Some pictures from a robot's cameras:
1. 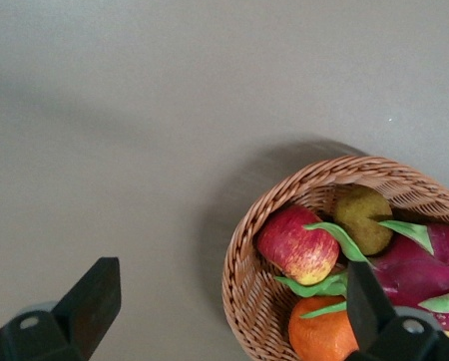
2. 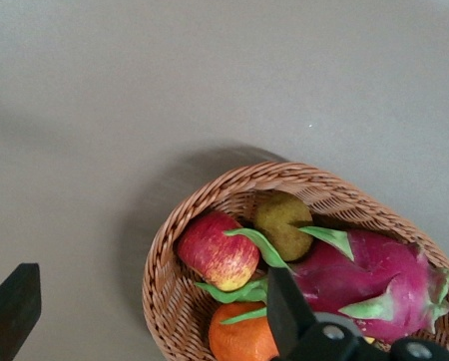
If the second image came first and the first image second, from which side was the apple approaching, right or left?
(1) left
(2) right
1
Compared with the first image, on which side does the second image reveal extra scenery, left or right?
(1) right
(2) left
1
